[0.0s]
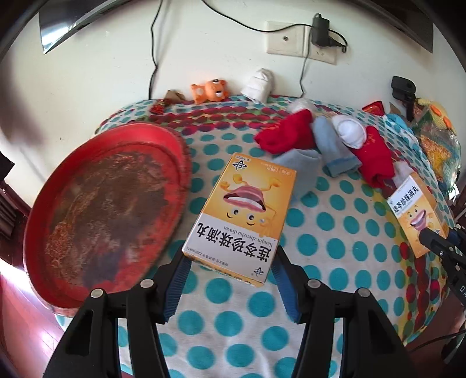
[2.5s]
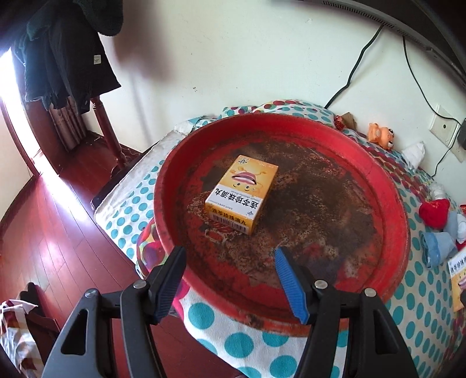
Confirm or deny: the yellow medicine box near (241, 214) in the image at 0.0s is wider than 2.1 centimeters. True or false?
true

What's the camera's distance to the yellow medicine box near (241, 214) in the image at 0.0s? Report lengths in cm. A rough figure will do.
That's 11 centimeters.

